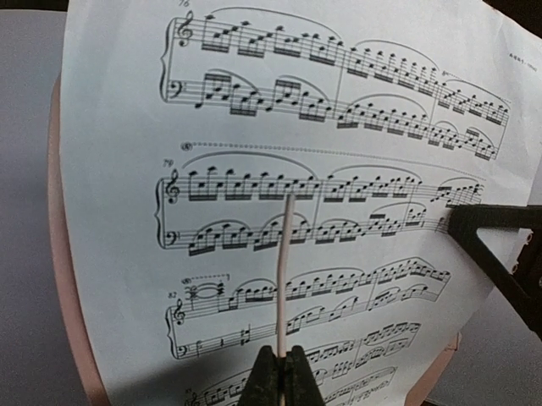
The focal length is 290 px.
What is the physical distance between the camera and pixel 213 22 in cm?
6.4

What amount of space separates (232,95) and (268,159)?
0.86 inches

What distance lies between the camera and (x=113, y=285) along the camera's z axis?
78mm

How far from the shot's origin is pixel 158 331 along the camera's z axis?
9.1 cm

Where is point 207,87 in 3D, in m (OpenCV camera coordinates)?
(-0.019, -0.033, 0.070)

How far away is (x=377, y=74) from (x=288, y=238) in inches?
2.54

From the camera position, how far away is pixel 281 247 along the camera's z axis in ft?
0.313

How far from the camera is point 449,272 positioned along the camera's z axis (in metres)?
0.139

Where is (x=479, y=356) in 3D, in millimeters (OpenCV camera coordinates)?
(566, 407, 592)

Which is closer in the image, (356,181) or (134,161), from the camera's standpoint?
(134,161)

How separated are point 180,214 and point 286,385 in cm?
5.9

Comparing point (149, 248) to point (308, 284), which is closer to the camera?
point (149, 248)

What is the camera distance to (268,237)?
94mm

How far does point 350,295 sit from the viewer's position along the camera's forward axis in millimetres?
125

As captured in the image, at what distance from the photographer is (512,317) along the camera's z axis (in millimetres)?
532

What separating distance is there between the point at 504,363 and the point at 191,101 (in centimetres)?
90.5
